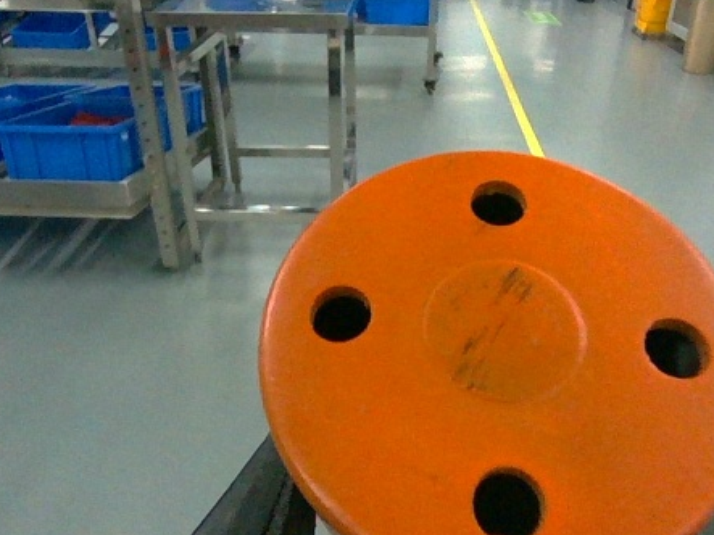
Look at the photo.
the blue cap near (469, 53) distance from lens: Not in frame
